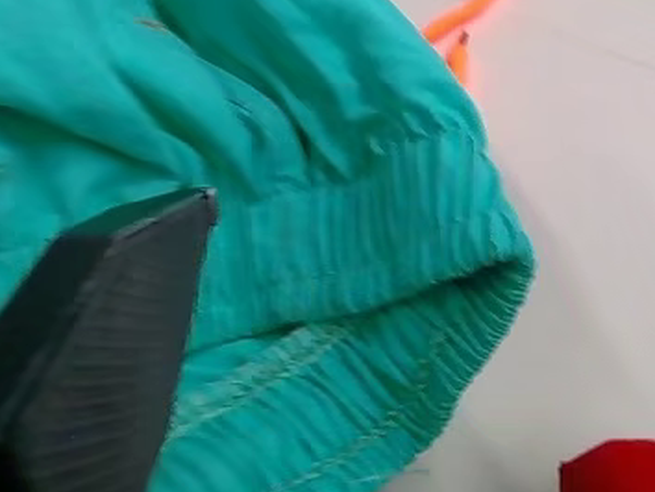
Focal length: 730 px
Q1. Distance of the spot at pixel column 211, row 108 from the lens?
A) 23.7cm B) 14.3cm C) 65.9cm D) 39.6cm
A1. B

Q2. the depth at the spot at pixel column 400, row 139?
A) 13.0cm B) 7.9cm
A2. A

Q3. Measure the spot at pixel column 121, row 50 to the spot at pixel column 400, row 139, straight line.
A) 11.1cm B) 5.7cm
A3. B

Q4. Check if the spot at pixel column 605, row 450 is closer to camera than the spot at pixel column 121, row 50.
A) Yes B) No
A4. A

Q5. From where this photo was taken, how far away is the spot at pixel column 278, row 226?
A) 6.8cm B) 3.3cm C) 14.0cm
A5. C

